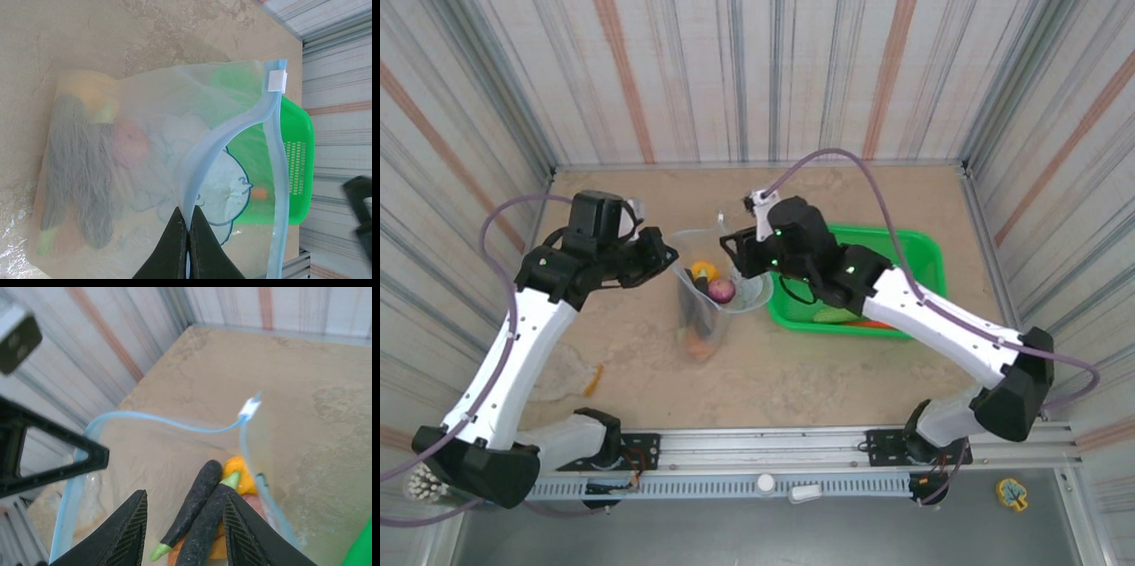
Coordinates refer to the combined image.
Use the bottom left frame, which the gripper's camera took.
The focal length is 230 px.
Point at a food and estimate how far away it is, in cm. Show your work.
Location: (198, 490)
Edge pixels: (167, 552), (219, 462)
Size in pixels = sqrt((219 - 167)^2 + (552 - 462)^2) = 104 px
Real size ≈ 14.7 cm
Distance = focal length * real size / size in pixels = 230 * 14.7 / 104 = 32.5 cm
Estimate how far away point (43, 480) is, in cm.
16.5
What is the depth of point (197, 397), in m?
0.557
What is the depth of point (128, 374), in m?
0.717
